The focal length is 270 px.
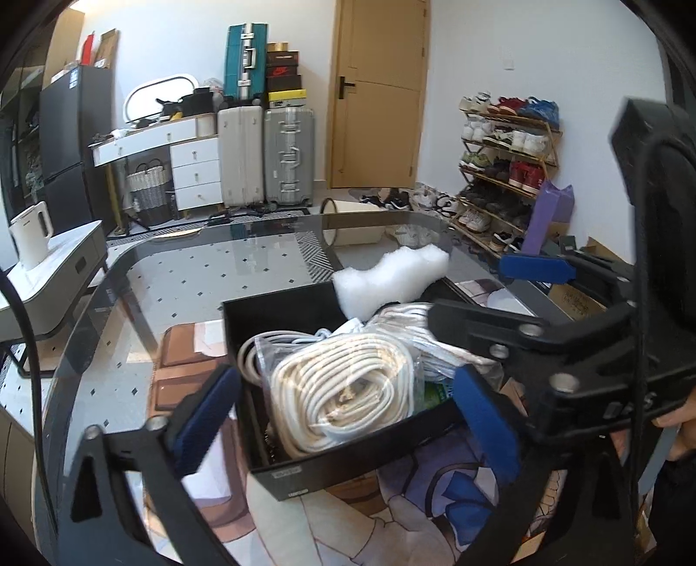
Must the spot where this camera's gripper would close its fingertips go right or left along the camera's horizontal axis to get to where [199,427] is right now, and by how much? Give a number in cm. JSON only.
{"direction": "left", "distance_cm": 4.7}

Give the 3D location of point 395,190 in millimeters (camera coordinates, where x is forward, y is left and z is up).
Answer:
(1961, -373, 767)

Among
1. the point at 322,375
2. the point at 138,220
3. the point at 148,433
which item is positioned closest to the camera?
the point at 148,433

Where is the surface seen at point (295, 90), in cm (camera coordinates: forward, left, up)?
(143.1, 35.2, 135.4)

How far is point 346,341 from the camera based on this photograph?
0.462 feet

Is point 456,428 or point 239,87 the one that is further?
point 239,87

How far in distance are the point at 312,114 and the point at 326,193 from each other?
30.54 inches

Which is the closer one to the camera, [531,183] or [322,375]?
[322,375]

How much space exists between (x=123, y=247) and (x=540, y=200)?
2.51 metres

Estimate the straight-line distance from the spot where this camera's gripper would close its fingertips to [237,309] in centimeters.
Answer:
8.9

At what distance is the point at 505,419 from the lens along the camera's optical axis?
64 millimetres

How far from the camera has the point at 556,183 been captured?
113.2 centimetres

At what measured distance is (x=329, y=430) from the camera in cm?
11.5

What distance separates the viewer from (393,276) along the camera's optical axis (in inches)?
7.66

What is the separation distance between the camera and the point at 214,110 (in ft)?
4.40

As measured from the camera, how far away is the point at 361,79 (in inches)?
70.27

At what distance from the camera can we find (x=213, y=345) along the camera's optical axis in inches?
8.96

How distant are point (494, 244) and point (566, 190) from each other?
1.963ft

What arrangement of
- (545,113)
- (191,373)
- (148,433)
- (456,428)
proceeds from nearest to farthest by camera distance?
(148,433) < (456,428) < (191,373) < (545,113)

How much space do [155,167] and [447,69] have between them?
2.46 metres

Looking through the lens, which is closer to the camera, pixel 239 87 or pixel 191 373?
pixel 191 373

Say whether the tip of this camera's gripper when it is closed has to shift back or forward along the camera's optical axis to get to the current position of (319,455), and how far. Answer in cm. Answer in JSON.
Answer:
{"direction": "back", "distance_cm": 3.5}

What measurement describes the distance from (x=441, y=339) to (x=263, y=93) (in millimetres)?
1922

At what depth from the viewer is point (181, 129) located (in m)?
1.25

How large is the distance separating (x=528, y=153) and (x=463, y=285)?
4.184ft

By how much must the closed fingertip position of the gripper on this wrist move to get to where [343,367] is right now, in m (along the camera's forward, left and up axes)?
(0.002, 0.002, -0.005)

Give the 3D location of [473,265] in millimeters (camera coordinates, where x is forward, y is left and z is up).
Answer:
(404, -207, 40)
